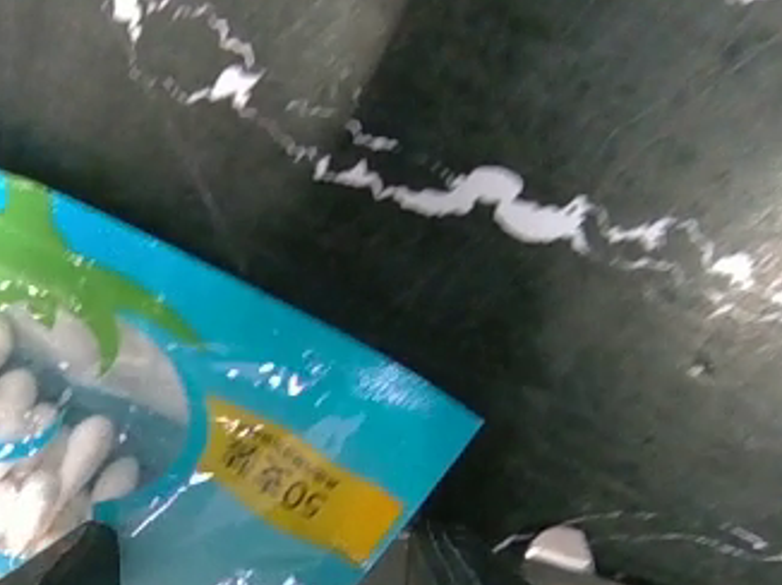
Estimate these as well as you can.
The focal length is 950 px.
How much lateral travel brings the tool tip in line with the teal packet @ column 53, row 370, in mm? left: 28
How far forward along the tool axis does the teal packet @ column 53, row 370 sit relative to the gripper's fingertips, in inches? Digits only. 0.4
